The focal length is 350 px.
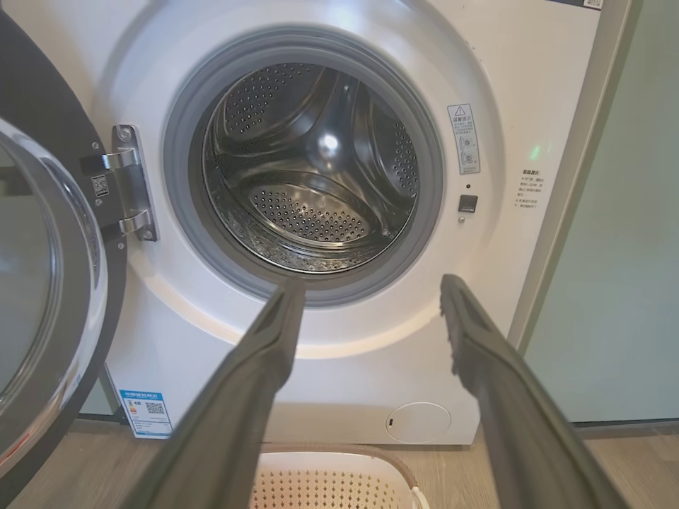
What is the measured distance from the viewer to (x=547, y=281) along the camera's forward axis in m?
0.448

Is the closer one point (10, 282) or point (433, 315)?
point (10, 282)

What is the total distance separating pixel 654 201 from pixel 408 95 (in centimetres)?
34.2

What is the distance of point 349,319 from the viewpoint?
508 mm

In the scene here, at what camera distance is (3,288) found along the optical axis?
0.324 meters

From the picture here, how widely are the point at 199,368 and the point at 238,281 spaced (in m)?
0.160

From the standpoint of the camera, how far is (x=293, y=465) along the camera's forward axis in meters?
0.495

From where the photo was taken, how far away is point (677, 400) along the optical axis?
55.8 cm

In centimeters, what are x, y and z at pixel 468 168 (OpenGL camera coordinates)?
(15.3, 10.3, -39.7)

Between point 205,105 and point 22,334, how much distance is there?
0.896 ft

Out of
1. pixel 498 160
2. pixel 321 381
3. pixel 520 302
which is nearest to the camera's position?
pixel 498 160

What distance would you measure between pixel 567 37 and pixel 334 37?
0.771ft

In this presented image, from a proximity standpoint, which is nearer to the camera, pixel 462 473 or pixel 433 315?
pixel 433 315

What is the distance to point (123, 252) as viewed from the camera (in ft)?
1.385

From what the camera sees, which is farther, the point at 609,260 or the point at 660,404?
the point at 660,404

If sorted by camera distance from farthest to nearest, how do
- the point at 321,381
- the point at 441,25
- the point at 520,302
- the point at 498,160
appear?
the point at 321,381
the point at 520,302
the point at 498,160
the point at 441,25

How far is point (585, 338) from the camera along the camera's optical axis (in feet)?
1.613

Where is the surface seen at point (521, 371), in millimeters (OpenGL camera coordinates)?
(37, -24, -67)

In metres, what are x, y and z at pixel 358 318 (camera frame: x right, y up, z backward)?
(0.029, -0.092, -0.507)

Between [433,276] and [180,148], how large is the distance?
346 mm

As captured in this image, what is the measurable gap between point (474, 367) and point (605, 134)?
1.381ft

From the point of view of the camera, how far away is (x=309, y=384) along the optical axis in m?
0.549

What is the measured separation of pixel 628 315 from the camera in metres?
0.469
